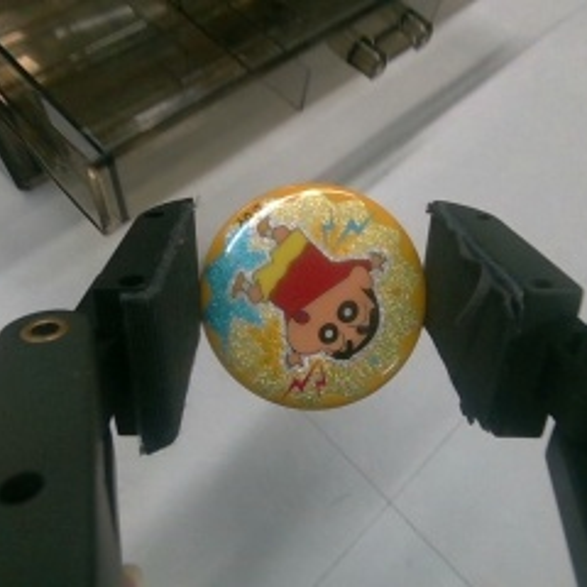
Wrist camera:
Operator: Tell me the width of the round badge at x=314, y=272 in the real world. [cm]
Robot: 4.4cm
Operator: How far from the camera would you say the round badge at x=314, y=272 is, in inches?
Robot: 4.0in
